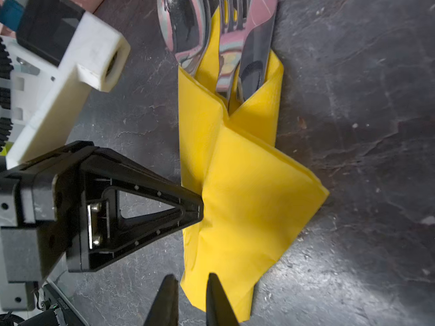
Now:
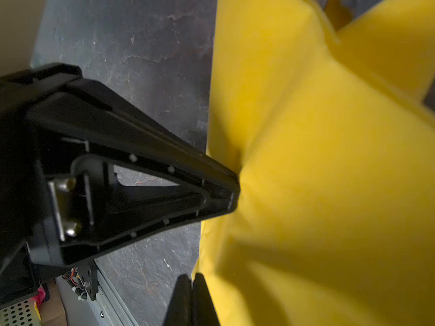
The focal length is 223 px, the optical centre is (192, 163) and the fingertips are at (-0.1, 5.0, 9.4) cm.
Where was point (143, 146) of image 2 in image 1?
[142, 180]
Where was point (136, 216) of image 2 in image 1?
[137, 232]
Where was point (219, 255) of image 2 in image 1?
[196, 252]
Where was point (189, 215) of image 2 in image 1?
[173, 226]
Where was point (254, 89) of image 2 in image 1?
[203, 143]
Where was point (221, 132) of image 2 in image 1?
[188, 172]
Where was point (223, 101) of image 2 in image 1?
[187, 153]
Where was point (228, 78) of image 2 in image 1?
[189, 139]
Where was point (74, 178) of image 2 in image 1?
[101, 204]
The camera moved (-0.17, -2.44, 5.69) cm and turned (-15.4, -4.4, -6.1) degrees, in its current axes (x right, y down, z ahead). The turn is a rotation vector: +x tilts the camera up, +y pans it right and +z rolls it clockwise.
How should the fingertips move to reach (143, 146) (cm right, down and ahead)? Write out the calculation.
In image 1: (142, 180)
Lens distortion: small
With the camera's turn undone = (142, 180) rotated by (15.4, 4.4, 6.1) degrees = (161, 115)
Disparity in y = 115 − 146 = -31 px
Pixels from centre = 115 − 163 = -48 px
Depth = (focal length × move down − pixels from centre × move ahead) ÷ disparity = (223 × (-2.44) − (-48) × 5.69) ÷ (-31) = (-544.12 − (-273.12)) ÷ (-31) = -271 ÷ (-31) = 8.7 cm
Right of the camera = (x − centre x) × depth ÷ focal length = (143 − 192) × 8.7 ÷ 223 = -1.9 cm
Down from the camera = (y − centre y) × depth ÷ focal length = (146 − 163) × 8.7 ÷ 223 = -0.7 cm
Offset = (right, down, depth) − fingertips = (-1.9, -0.7, 8.7) − (-0.1, 5.0, 9.4) = (-1.8, -5.7, -0.7) cm
Is that point where the fingertips would close? no
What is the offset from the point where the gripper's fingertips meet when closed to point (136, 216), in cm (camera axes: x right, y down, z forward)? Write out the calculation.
In image 1: (137, 232)
Lens distortion: small
With the camera's turn undone = (137, 232) rotated by (15.4, 4.4, 6.1) degrees = (153, 165)
Disparity in y = 165 − 216 = -51 px
Pixels from centre = 165 − 163 = 2 px
Depth = (focal length × move down − pixels from centre × move ahead) ÷ disparity = (223 × (-2.44) − 2 × 5.69) ÷ (-51) = (-544.12 − 11.38) ÷ (-51) = -555.5 ÷ (-51) = 10.9 cm
Right of the camera = (x − centre x) × depth ÷ focal length = (136 − 192) × 10.9 ÷ 223 = -2.7 cm
Down from the camera = (y − centre y) × depth ÷ focal length = (216 − 163) × 10.9 ÷ 223 = 2.6 cm
Offset = (right, down, depth) − fingertips = (-2.7, 2.6, 10.9) − (-0.1, 5.0, 9.4) = (-2.6, -2.4, 1.5) cm
Is that point where the fingertips would close? no
